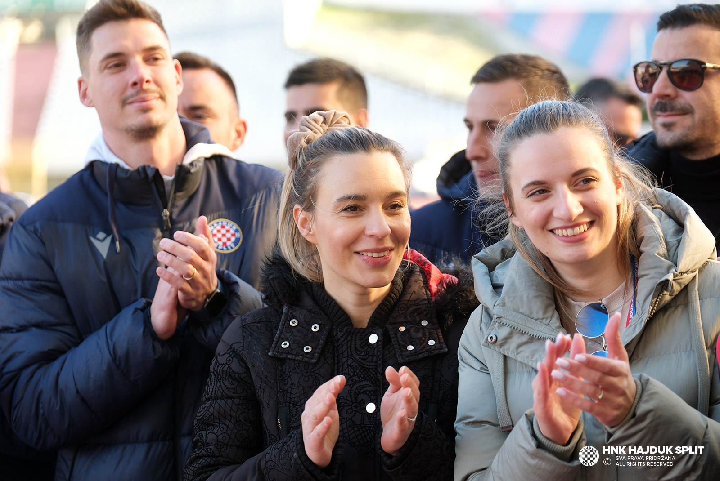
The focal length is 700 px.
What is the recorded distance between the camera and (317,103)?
4465 mm

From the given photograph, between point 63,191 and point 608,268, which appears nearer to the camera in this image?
point 608,268

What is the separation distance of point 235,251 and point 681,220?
1.65 meters

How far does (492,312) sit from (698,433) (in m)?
0.62

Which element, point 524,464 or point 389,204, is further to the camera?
point 389,204

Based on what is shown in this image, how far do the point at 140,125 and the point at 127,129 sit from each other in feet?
0.23

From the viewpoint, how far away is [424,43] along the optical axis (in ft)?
105

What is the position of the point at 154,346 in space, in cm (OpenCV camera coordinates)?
(-71, 37, 241)

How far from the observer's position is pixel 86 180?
2834 millimetres

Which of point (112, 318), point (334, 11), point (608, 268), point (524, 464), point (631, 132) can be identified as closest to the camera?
point (524, 464)

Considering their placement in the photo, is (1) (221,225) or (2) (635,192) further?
(1) (221,225)

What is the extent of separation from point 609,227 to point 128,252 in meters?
1.75

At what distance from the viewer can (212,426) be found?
2100 mm

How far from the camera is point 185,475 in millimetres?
2100

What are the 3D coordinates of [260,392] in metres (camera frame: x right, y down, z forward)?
(-0.30, 0.46, 2.12)

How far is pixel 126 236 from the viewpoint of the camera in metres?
2.70

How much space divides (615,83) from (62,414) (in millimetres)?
4450

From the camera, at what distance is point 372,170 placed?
224 cm

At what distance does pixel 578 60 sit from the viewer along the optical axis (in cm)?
2802

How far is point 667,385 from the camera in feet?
6.06

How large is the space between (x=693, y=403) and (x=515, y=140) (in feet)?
2.96

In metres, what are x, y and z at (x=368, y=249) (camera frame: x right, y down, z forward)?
(0.03, 0.03, 2.17)

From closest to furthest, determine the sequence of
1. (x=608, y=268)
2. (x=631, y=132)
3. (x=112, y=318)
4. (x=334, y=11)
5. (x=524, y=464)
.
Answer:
(x=524, y=464), (x=608, y=268), (x=112, y=318), (x=631, y=132), (x=334, y=11)
